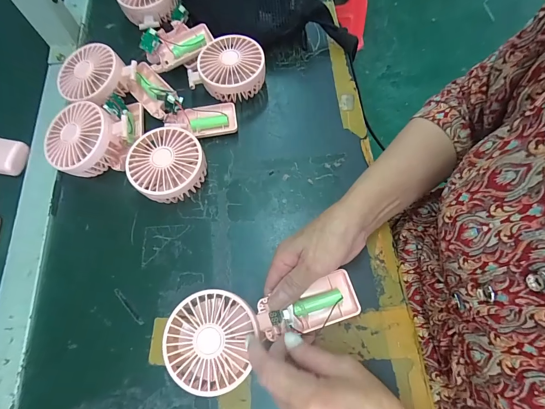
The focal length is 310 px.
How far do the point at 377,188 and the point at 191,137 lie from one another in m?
0.216

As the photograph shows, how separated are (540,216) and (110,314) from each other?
1.269 ft

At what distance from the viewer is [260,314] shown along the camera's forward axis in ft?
0.972

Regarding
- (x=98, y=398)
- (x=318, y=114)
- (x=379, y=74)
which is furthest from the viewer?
(x=379, y=74)

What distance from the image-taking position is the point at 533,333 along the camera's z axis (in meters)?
0.190

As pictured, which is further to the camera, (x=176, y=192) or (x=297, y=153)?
(x=297, y=153)

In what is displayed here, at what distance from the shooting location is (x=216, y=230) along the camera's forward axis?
0.359 meters

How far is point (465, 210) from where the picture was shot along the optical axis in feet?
0.797

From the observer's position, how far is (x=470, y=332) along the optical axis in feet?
0.781

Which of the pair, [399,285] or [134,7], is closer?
[399,285]

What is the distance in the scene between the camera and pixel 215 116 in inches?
15.65

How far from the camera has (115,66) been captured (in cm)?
39.5

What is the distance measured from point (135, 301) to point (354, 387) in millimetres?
239

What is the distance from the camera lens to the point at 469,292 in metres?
0.236

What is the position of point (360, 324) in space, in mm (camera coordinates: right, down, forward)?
(90, 122, 314)

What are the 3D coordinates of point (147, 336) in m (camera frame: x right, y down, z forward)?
(-0.131, 0.138, 0.321)

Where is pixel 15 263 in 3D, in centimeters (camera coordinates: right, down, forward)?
(-29.0, 6.7, 34.7)

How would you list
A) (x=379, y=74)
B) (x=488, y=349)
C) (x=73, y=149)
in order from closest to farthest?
1. (x=488, y=349)
2. (x=73, y=149)
3. (x=379, y=74)

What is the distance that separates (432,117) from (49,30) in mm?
527

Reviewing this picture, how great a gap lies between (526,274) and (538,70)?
14.5cm

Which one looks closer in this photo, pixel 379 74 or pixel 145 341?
pixel 145 341

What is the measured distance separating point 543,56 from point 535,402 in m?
0.226

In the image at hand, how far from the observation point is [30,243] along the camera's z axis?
0.355 m
